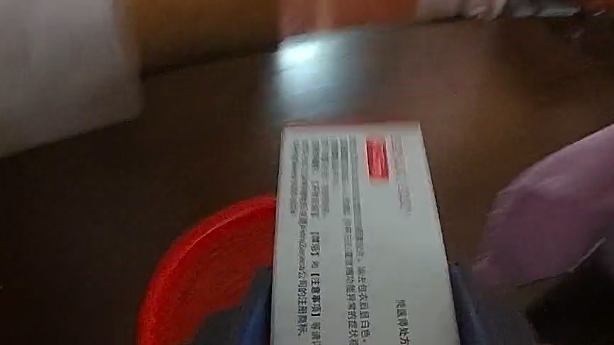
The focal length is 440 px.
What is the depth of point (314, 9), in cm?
183.6
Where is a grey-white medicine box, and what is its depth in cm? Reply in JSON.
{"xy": [364, 306], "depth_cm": 10.3}
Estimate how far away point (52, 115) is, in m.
0.943
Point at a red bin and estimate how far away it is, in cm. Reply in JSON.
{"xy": [194, 278], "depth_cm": 28.3}
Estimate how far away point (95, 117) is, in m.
1.024
